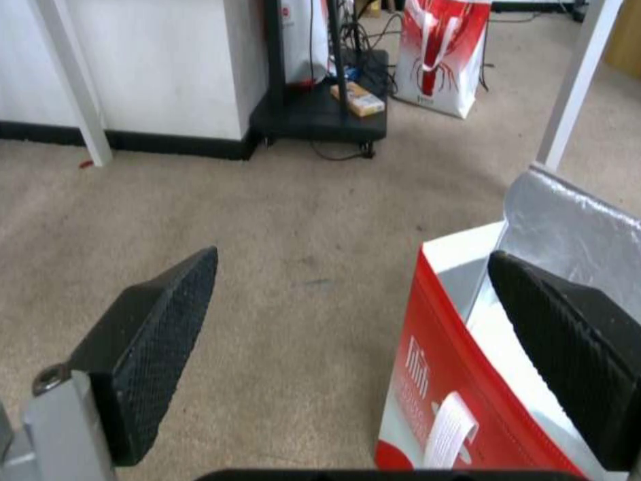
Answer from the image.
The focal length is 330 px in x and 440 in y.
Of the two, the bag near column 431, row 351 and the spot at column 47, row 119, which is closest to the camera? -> bag near column 431, row 351
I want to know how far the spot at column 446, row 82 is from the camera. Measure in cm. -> 114.2
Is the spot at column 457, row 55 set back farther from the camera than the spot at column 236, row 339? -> Yep.
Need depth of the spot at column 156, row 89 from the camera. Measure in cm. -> 92.6
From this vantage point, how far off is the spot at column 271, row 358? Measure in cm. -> 54.9
